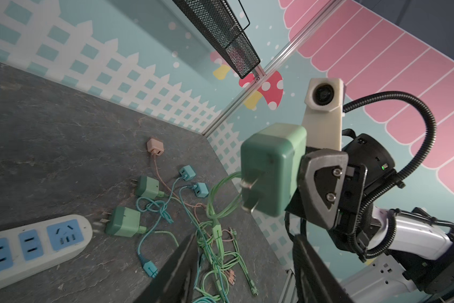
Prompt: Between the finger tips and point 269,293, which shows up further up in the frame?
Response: The finger tips

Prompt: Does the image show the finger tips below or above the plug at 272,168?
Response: Below

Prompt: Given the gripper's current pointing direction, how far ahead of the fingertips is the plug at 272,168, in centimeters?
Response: 1.3 cm

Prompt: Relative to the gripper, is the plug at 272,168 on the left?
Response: No

